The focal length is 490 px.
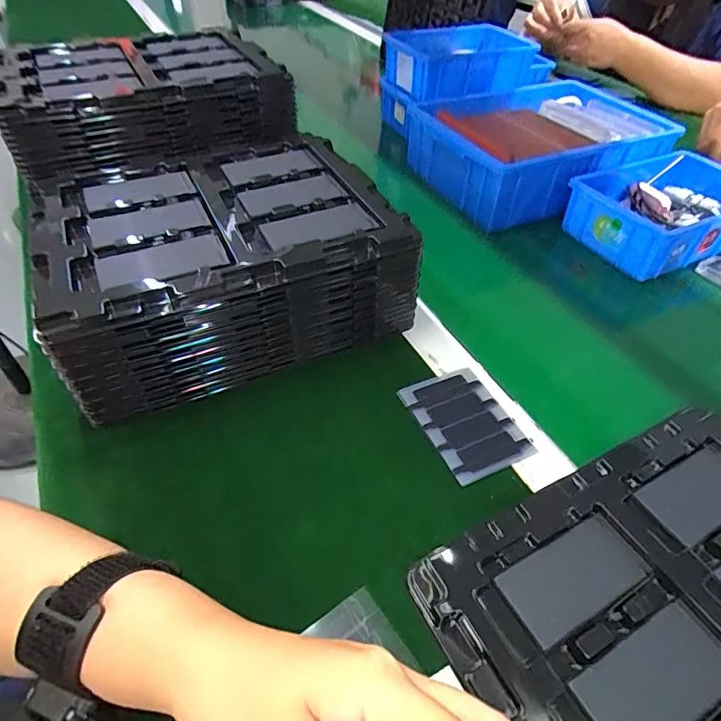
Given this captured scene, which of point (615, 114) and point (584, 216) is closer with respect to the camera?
point (584, 216)

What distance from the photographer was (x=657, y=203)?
1.843 feet

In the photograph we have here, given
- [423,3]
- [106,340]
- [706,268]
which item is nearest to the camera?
[106,340]

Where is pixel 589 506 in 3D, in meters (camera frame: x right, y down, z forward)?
(0.148, 0.094, 0.315)

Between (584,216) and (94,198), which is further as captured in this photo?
(584,216)

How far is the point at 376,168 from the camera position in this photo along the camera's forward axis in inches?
36.04

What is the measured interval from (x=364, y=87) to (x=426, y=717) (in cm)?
278.1

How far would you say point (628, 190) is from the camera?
591mm

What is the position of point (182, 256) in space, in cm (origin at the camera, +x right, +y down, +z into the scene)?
(-13.0, -7.6, 35.7)

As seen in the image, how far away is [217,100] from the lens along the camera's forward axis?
49.2 centimetres

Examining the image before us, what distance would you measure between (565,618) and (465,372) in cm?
19.6

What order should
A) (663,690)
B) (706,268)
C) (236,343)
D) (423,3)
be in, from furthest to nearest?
(423,3)
(706,268)
(236,343)
(663,690)

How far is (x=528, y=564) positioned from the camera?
0.955 ft

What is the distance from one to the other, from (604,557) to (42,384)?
0.42 metres

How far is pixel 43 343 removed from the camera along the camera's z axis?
30.7 centimetres

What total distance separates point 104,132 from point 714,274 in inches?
25.47

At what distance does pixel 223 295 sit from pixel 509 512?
240 mm

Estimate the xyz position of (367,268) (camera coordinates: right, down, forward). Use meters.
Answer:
(0.005, -0.071, 0.377)

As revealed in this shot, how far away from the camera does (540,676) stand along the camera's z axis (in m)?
0.25

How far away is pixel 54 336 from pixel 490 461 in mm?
300

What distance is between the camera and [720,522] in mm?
315

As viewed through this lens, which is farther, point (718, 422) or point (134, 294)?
point (718, 422)

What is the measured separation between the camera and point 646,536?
0.30 metres
